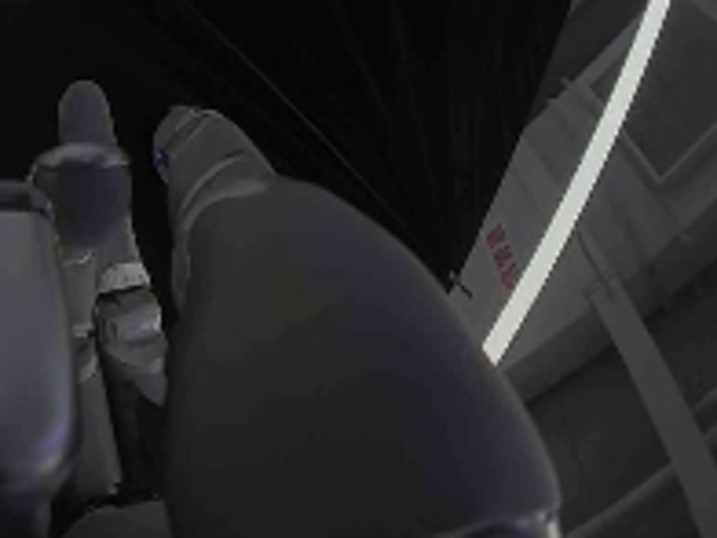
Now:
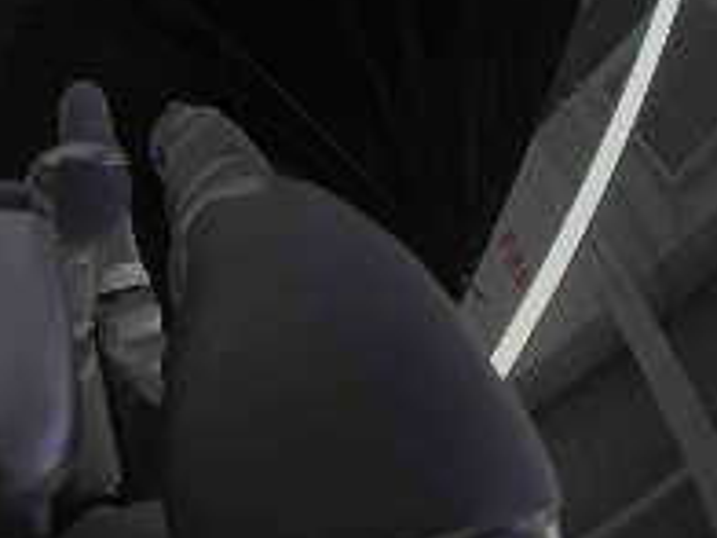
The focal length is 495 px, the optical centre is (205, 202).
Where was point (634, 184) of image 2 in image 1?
[622, 184]
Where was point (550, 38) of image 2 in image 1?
[540, 36]
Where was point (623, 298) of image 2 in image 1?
[609, 296]
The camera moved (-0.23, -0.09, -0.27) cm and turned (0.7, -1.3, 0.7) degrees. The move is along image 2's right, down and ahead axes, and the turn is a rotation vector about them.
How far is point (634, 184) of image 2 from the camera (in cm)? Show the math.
Same point in image 1: (622, 184)
Lens distortion: too large to triangulate
Depth: about 164.1 cm
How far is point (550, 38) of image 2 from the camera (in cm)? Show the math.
Same point in image 1: (540, 36)
Lens distortion: too large to triangulate
Depth: about 101.0 cm
